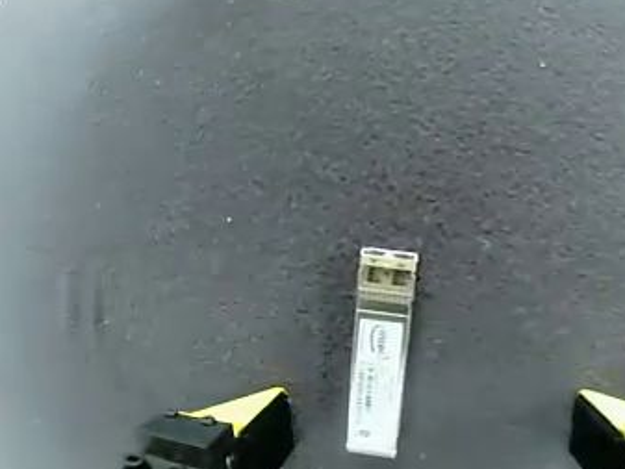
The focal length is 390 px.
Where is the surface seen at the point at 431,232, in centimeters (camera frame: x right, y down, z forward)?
(3.1, -0.1, 9.8)

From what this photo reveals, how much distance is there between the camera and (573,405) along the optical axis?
82 mm

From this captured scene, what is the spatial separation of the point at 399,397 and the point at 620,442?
56mm

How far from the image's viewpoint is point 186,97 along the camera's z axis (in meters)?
0.125

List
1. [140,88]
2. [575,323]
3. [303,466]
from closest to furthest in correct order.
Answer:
[575,323], [303,466], [140,88]

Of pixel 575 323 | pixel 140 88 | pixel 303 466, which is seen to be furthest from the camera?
pixel 140 88

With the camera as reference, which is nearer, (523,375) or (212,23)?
(523,375)

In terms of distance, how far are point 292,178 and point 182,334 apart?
6.0cm

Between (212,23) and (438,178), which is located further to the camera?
(212,23)

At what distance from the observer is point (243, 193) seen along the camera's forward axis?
115mm

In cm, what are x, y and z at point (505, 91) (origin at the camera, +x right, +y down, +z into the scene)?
(5.1, -4.1, 9.4)

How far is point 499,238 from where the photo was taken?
0.092 m

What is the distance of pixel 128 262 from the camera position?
0.128 metres

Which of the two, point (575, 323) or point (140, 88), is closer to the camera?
point (575, 323)

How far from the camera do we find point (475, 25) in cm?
9.7

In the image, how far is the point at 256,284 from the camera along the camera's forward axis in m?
0.112

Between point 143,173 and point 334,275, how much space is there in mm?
77

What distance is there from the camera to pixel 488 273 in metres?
0.093

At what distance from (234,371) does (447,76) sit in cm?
10.6

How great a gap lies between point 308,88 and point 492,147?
56mm

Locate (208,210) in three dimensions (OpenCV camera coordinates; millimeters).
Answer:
(-33, -7, 118)

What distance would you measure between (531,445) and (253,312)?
0.089 metres

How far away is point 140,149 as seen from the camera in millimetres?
129
